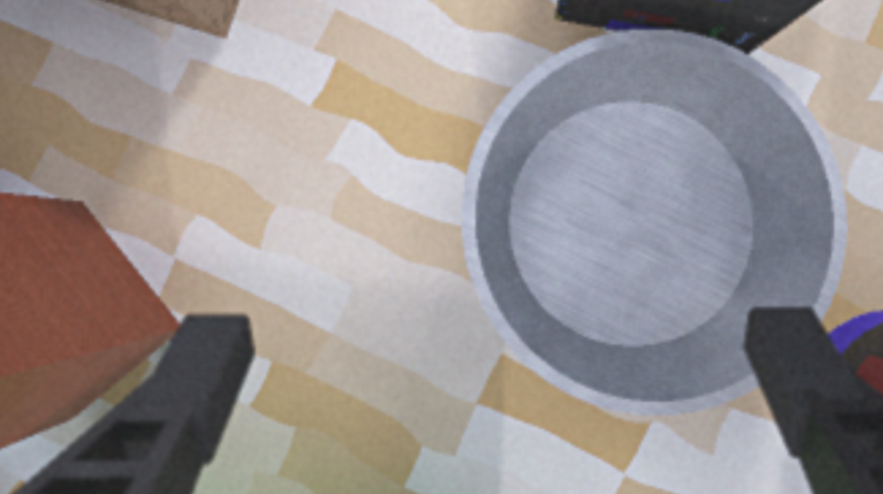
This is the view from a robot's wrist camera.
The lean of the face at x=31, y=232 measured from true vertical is 0 deg.
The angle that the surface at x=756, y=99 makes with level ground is 79 deg.
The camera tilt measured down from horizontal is 87 deg.
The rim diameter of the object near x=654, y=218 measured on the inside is 98 mm.
